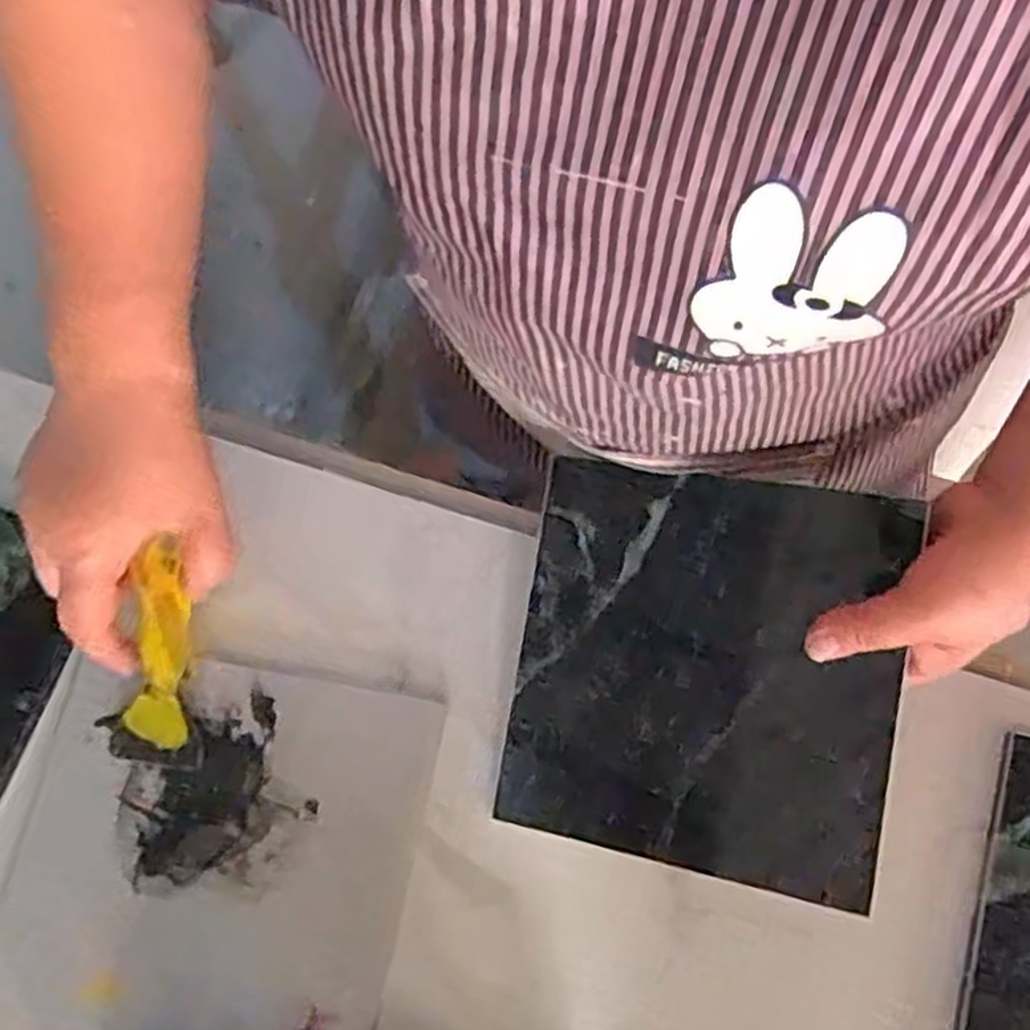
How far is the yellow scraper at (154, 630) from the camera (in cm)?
47.3
